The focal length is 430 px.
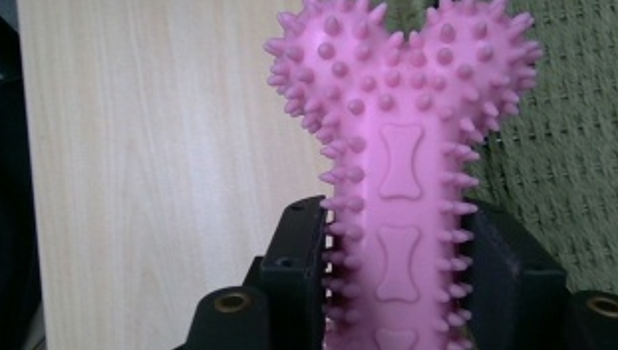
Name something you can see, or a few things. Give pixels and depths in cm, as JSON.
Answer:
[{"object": "pink spiky bone-shaped toy", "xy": [400, 189], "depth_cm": 7.4}]

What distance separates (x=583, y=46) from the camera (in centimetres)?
26.3

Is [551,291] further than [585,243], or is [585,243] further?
[585,243]

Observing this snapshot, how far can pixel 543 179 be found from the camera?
0.250 metres

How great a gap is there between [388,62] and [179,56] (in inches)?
10.28

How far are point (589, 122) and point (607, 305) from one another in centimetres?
24.0

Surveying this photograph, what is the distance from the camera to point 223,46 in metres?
0.306

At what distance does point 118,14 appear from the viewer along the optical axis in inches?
12.75

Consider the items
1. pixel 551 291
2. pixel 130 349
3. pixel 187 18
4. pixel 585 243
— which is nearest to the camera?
pixel 551 291

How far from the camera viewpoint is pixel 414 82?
75mm

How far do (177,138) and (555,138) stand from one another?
0.793 ft

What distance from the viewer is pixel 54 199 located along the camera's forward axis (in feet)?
0.988

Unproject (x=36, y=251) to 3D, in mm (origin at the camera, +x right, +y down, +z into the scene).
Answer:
(-218, 62, 365)

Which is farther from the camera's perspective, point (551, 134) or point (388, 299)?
point (551, 134)

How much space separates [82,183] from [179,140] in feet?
0.233

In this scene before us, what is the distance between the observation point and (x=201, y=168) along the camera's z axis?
0.953 feet

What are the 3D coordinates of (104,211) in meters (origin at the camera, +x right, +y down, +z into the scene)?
(-0.133, 0.025, 0.294)

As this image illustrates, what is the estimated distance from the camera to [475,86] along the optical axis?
0.243 ft
